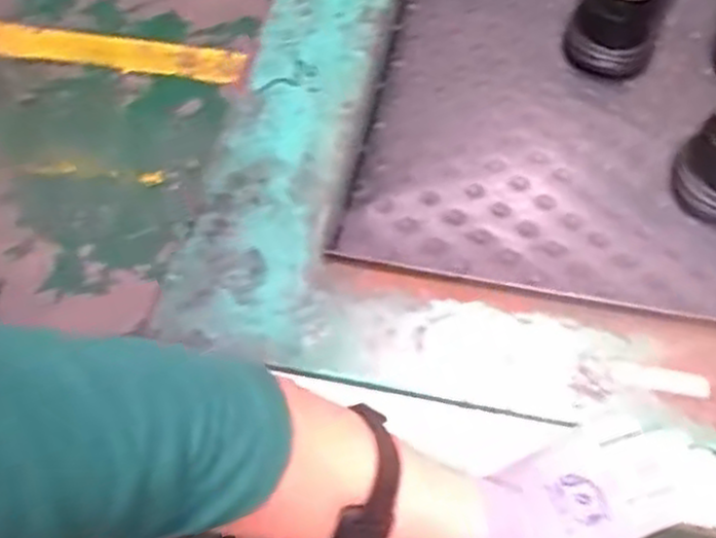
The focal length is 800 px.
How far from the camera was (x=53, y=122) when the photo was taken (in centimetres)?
205.2

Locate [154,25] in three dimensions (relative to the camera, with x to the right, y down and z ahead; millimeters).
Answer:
(-531, -649, 2150)

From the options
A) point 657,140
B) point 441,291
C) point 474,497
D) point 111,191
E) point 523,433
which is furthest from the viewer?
point 111,191

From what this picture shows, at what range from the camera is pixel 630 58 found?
737 millimetres

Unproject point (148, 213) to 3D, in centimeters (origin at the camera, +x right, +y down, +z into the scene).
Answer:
(-46.4, -13.0, 186.0)

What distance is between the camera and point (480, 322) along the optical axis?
0.625 metres

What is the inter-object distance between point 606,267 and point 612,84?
0.201m

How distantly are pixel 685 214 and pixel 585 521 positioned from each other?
29.4cm

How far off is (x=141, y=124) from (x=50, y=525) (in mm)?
1820

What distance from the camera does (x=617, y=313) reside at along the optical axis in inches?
24.44

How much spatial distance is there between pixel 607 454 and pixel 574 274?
16.3 centimetres

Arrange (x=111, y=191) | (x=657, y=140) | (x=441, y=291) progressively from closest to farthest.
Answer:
1. (x=441, y=291)
2. (x=657, y=140)
3. (x=111, y=191)

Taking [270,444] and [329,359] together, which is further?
[329,359]

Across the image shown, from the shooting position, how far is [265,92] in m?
0.750

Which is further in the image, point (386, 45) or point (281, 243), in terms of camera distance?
point (386, 45)

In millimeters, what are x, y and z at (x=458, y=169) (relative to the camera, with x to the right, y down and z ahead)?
(92, -90, 709)

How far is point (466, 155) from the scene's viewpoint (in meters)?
0.715

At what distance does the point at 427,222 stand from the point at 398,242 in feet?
0.105

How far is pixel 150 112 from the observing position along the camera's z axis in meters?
2.009

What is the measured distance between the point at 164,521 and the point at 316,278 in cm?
31.9

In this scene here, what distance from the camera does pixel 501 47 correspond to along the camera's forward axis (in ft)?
2.536

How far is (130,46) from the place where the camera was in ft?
6.963
